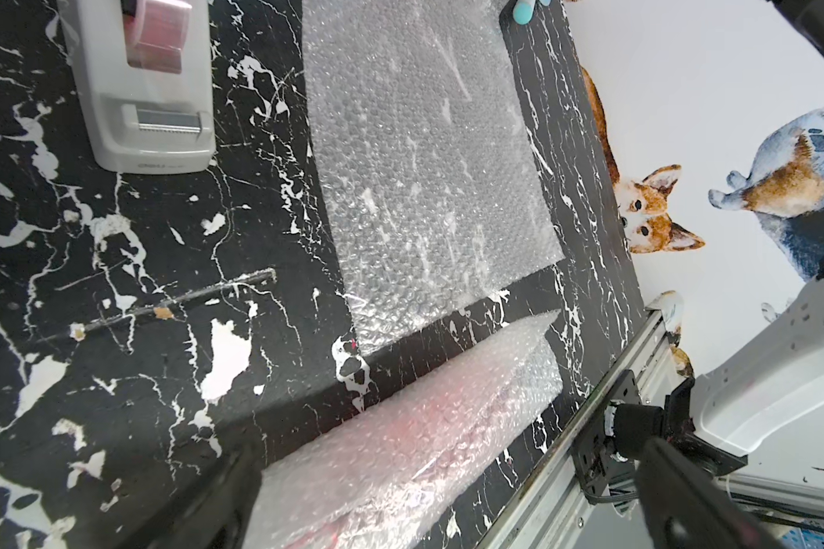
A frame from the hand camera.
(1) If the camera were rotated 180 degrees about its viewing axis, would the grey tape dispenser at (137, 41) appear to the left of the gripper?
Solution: No
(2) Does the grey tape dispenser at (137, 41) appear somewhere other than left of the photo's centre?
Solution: No
